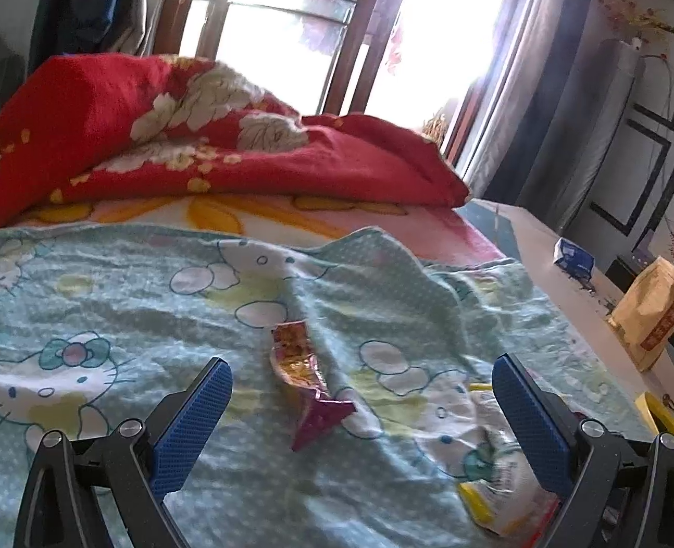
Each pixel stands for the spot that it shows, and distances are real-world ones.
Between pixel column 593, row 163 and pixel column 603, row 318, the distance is 154.7 cm.
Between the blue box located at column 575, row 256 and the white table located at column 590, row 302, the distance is 20.0 cm.
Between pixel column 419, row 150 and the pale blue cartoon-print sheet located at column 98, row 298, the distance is 46.5 cm.
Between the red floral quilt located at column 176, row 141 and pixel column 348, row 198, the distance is 24.5 cm.
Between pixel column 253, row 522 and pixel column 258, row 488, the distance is 1.8 cm.
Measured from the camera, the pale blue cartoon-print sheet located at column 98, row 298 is 17.9 cm away.
